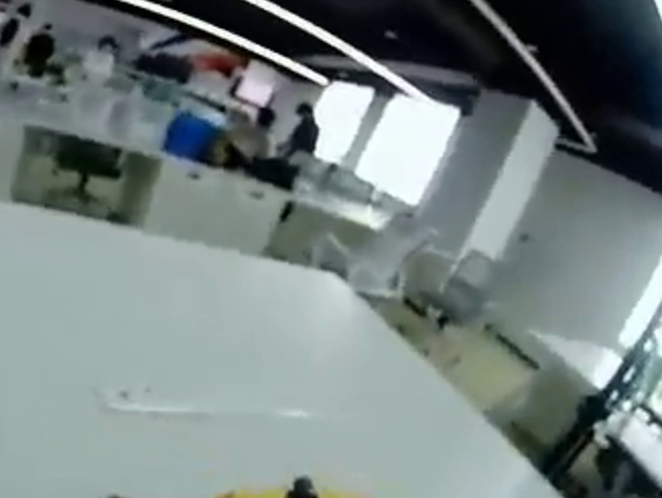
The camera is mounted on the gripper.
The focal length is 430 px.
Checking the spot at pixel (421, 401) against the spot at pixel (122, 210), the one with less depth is the spot at pixel (421, 401).
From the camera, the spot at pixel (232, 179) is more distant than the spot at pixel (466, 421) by 1.60 metres.
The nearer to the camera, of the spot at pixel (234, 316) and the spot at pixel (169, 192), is the spot at pixel (234, 316).
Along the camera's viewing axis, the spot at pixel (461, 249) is 4.27 metres out.
